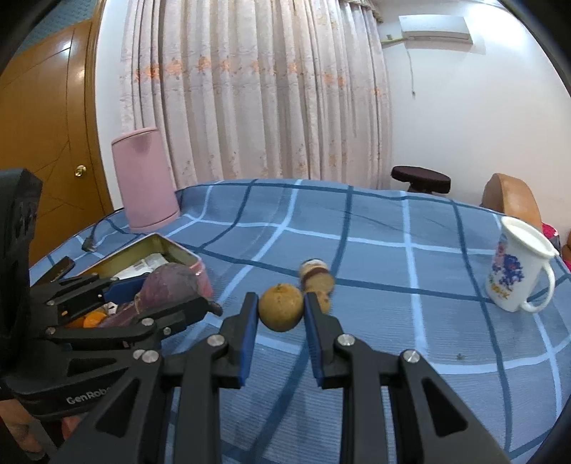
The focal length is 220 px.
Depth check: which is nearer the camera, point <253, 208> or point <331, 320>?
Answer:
Point <331, 320> is closest.
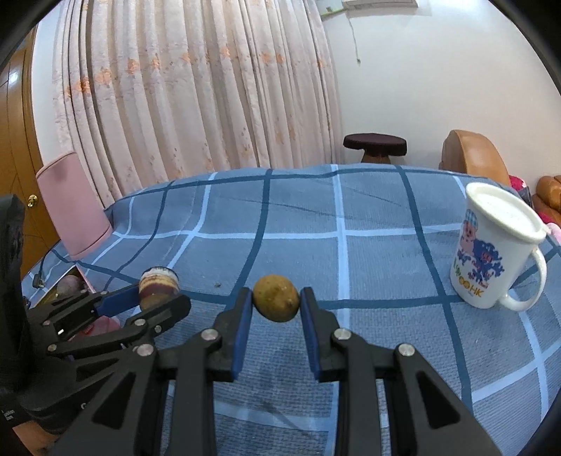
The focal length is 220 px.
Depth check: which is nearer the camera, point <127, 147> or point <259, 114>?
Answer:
Point <127, 147> is closest.
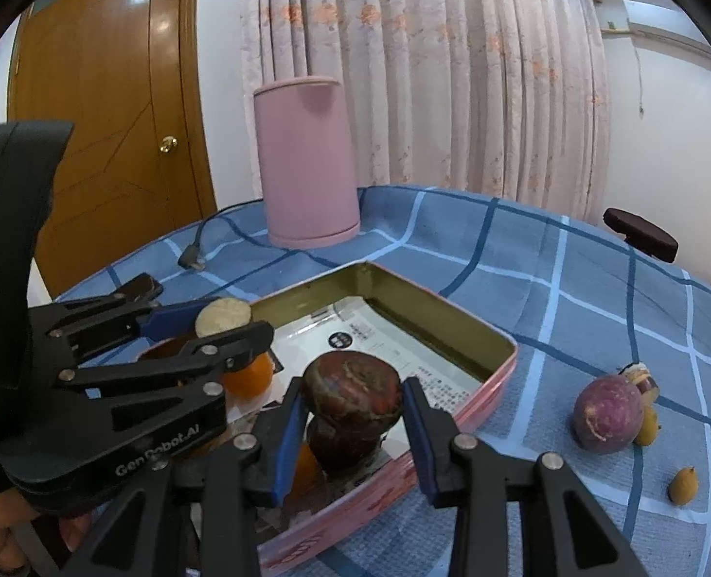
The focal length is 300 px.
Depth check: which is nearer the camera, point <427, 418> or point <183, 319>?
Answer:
Point <427, 418> is closest.
